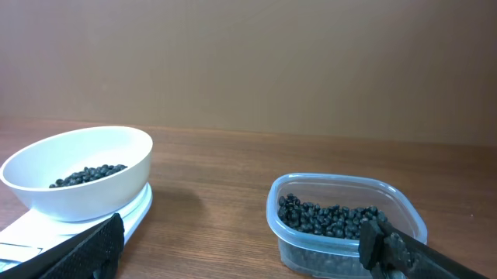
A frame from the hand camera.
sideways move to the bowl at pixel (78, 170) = left by 25.8 cm
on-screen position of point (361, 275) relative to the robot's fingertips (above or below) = below
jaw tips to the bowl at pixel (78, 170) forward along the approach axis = 25.5 cm
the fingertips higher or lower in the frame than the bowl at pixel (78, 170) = lower
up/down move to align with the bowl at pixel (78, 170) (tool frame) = down by 13.3 cm
